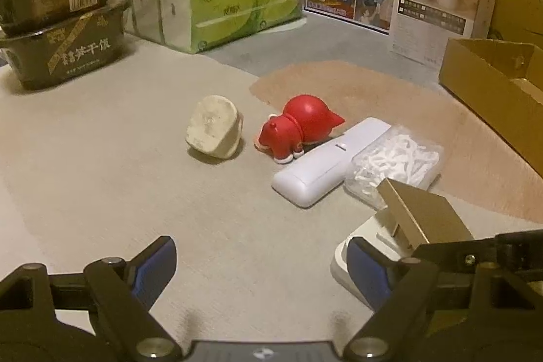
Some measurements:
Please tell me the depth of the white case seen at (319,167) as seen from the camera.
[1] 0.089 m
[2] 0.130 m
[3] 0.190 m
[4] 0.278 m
[4] 0.278 m
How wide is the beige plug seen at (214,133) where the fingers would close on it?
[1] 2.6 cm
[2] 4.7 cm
[2] 4.7 cm
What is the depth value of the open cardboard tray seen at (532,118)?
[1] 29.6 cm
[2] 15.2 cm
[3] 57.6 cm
[1] 29.6 cm
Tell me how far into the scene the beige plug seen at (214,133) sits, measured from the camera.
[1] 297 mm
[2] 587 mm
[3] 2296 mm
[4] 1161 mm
[1] 297 mm
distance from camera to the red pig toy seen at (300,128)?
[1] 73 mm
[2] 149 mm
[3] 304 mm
[3] 304 mm
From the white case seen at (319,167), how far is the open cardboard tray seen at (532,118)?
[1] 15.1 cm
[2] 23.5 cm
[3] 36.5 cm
[2] 23.5 cm
